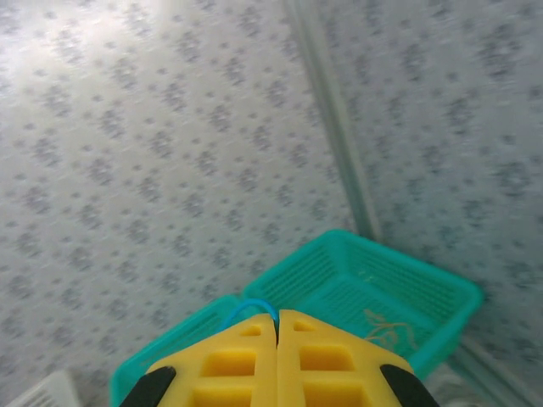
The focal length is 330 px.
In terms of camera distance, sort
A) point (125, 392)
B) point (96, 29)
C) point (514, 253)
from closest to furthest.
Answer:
point (514, 253), point (96, 29), point (125, 392)

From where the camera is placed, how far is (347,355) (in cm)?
6.9

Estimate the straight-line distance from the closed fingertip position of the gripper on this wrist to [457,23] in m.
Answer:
0.354

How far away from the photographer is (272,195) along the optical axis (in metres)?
0.682

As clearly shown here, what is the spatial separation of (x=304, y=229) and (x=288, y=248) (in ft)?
0.174

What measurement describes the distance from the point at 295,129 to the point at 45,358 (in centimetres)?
67.5

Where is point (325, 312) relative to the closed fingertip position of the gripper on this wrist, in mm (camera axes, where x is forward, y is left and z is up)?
(577, -106, -185)

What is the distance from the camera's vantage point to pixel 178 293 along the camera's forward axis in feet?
2.265

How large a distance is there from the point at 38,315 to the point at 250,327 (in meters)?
0.724

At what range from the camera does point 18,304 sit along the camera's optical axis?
1.999 ft

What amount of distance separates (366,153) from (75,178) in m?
0.523

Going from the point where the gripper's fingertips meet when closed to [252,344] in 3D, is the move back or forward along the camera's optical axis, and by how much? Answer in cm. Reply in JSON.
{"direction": "back", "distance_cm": 2.1}

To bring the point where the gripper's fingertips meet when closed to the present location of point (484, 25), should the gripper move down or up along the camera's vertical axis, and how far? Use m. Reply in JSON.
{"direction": "up", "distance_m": 0.195}

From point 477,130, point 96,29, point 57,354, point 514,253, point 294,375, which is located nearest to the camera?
point 294,375

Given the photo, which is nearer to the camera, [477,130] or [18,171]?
[477,130]

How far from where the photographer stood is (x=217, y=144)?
2.040 feet

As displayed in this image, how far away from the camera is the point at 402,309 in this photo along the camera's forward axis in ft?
1.981

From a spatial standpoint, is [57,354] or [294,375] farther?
[57,354]

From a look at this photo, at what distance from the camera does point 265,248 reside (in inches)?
28.11

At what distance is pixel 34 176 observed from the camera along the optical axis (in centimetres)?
55.5

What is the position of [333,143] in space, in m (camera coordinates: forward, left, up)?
(0.670, -0.122, 0.122)

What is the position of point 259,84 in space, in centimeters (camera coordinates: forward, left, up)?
(60.9, 2.5, 22.0)

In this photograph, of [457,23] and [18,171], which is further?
[18,171]

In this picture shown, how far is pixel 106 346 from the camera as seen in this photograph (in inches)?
26.84

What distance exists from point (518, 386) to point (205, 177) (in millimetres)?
591

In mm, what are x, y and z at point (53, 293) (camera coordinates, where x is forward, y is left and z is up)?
(621, 416, -170)

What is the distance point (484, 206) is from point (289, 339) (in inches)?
16.01
